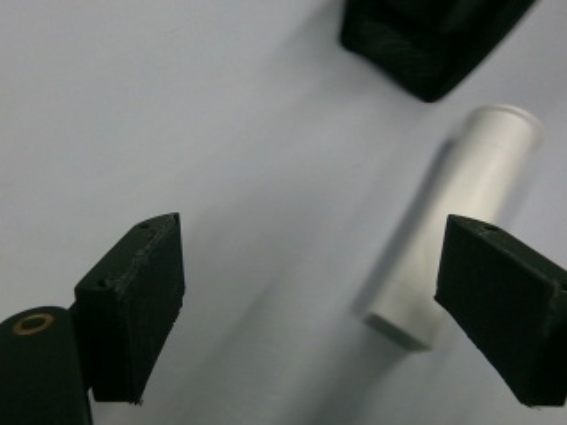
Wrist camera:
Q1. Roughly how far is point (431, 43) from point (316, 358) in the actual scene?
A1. about 4.9 inches

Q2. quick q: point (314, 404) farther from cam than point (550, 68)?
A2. no

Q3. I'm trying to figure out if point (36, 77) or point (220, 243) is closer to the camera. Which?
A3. point (220, 243)

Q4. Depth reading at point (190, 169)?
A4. about 6.2 inches

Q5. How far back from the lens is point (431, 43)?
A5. about 5.9 inches

